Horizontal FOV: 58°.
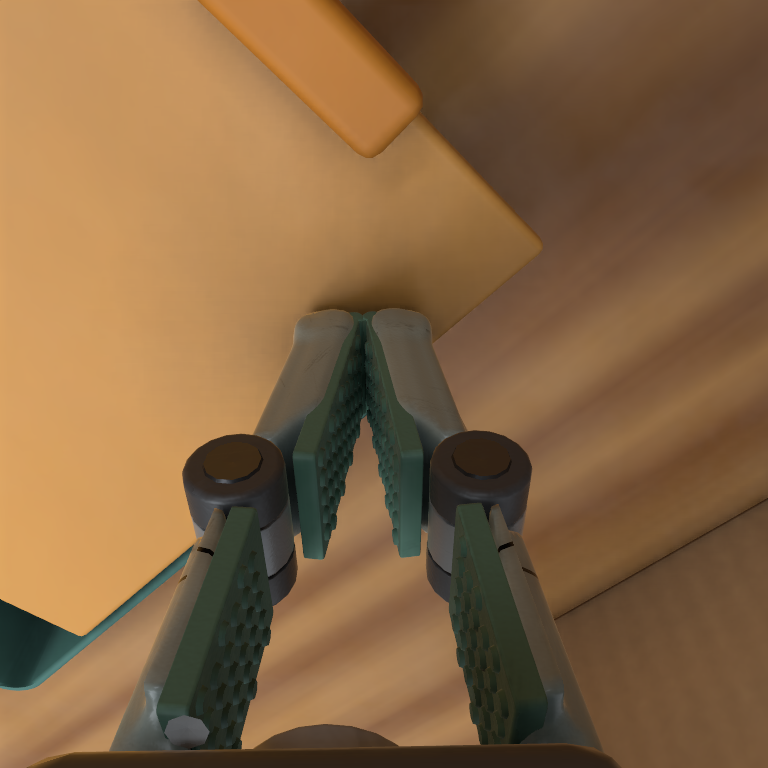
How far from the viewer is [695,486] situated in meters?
0.225

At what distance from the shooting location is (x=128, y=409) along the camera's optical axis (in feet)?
0.509

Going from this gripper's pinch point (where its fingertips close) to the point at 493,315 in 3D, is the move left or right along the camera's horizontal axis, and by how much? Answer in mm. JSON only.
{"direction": "right", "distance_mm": 34}

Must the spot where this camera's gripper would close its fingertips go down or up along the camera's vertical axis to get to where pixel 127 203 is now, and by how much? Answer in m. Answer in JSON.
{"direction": "up", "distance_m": 0.036}

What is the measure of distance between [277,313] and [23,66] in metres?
0.060

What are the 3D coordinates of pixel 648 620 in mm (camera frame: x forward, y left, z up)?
(234, -89, -79)

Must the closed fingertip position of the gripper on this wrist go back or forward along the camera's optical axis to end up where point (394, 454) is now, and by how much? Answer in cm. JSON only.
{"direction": "back", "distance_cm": 2.4}

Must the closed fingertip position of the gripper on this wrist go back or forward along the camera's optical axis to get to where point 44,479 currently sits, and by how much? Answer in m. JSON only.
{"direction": "forward", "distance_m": 0.031}

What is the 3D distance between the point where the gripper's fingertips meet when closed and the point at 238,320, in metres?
0.030

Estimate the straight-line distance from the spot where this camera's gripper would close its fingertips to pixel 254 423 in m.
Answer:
0.034

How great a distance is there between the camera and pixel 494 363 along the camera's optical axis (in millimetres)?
197

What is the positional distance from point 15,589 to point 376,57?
169mm

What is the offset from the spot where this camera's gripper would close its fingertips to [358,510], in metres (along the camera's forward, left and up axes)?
(0.094, 0.004, -0.039)

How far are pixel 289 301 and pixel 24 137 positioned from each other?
0.177ft

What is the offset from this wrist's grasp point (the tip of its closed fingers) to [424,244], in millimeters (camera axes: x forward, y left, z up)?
(-4, -12, 29)

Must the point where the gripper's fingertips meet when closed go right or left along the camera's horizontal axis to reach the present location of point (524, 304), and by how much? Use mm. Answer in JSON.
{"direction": "right", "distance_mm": 42}

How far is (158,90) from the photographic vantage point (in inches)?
4.58

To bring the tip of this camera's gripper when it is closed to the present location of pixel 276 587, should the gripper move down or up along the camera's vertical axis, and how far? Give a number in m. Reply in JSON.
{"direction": "down", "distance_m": 0.029}

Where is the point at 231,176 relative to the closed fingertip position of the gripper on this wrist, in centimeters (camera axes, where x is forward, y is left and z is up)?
(-1.1, 2.3, 4.0)

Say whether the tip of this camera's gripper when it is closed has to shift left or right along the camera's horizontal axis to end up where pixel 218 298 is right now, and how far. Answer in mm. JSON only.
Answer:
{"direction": "left", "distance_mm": 29}
